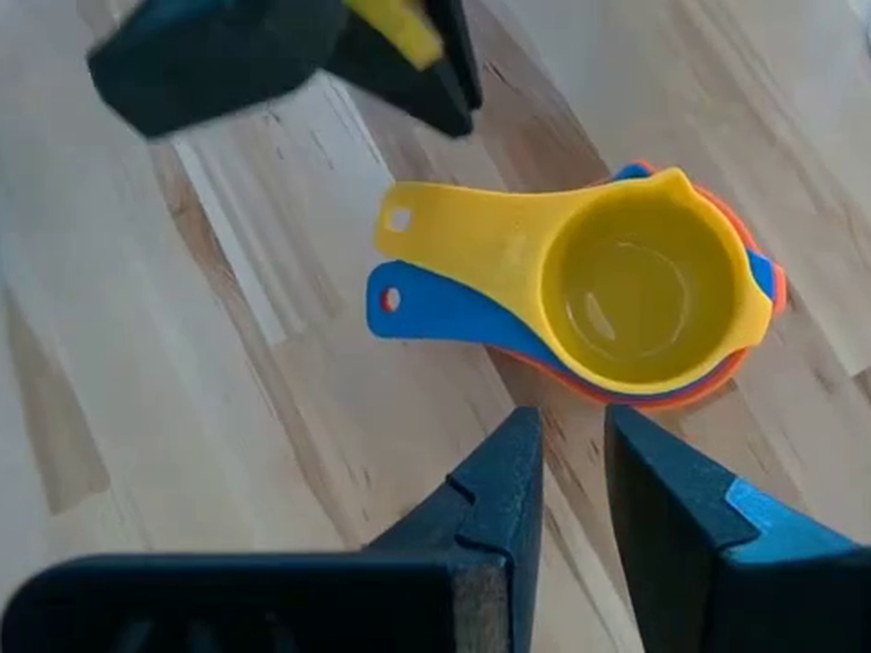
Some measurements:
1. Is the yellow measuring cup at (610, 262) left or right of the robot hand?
right
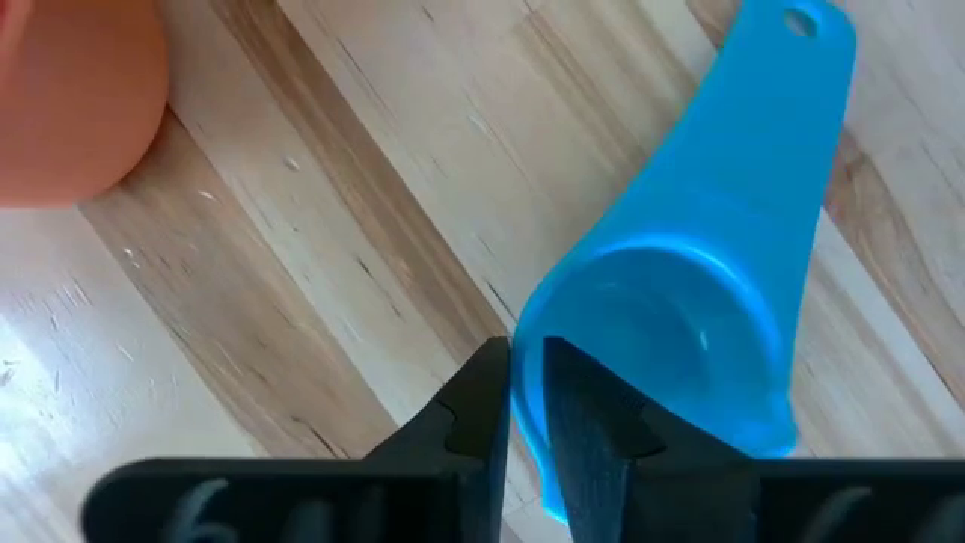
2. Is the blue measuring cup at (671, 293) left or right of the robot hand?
right
